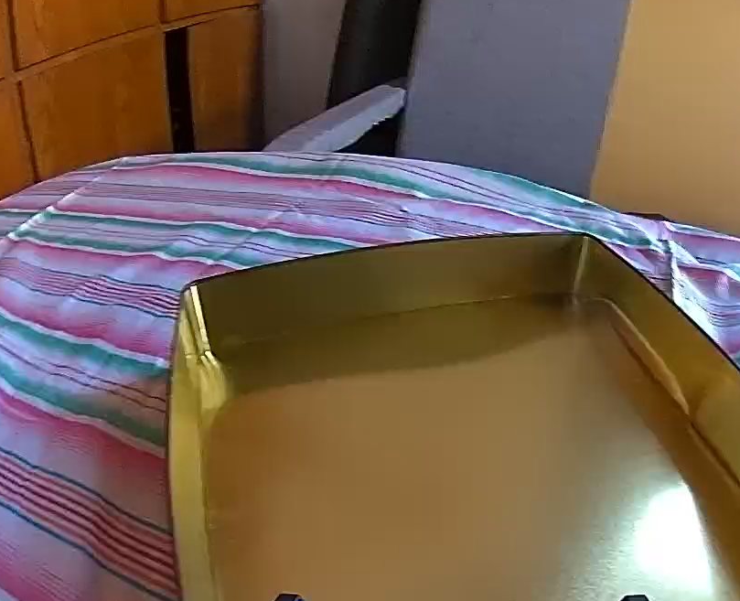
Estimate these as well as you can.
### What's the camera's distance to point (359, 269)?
Around 36.1 centimeters.

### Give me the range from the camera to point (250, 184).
Around 60.1 centimeters.

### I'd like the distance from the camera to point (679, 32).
Around 83.3 centimeters.

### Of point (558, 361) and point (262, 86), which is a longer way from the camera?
Point (262, 86).

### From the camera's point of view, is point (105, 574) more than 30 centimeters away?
Nope.

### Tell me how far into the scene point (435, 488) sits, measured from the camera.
Around 26.1 centimeters.

